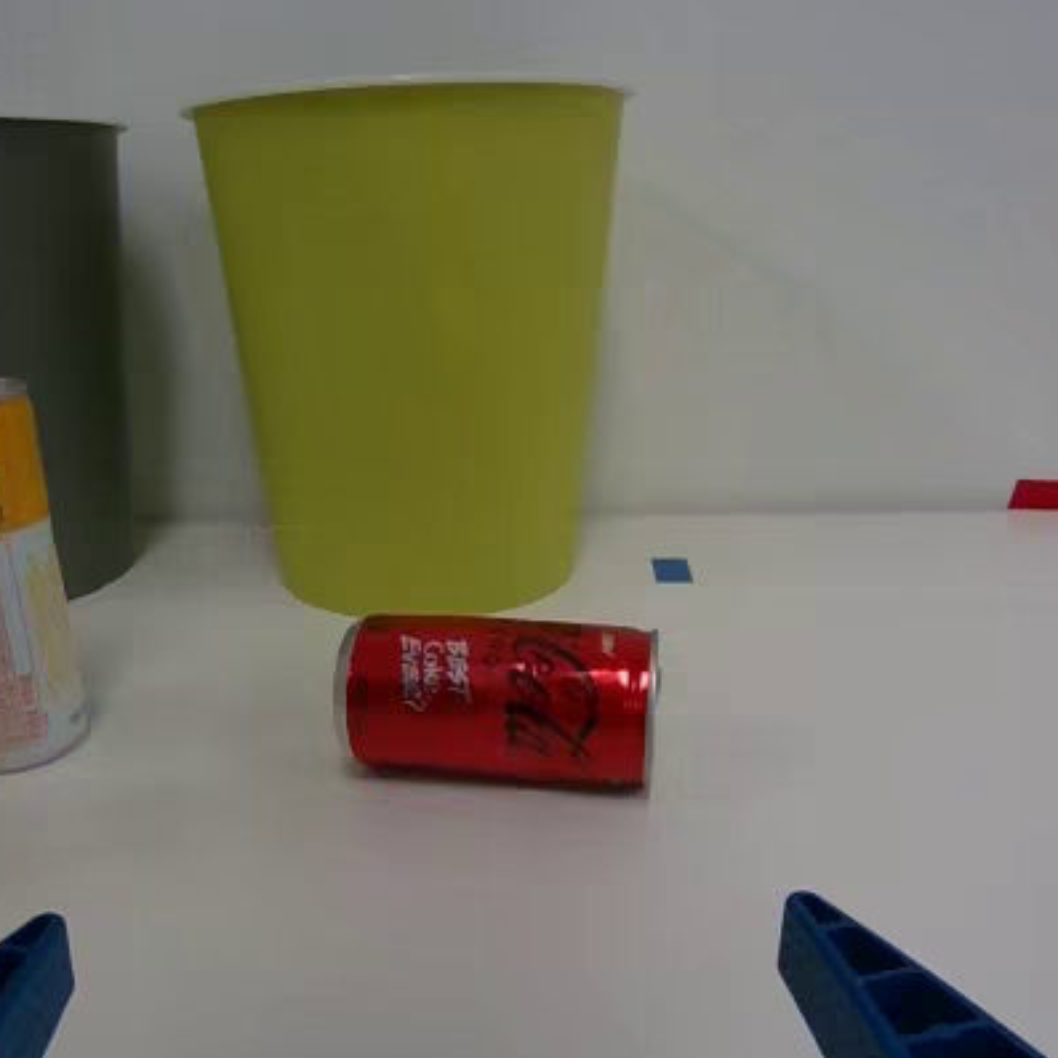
Operator: How much is the width of the red can (inches)?
Robot: Around 2.1 inches
Operator: Tell me how long the red can is, end to end. (in inches)
Robot: Around 4.1 inches
Operator: Quick one: depth of the red can (inches)?
Robot: Around 13.3 inches
Operator: What's the z-distance of the light green bin from the camera (inches)?
Robot: Around 17.4 inches
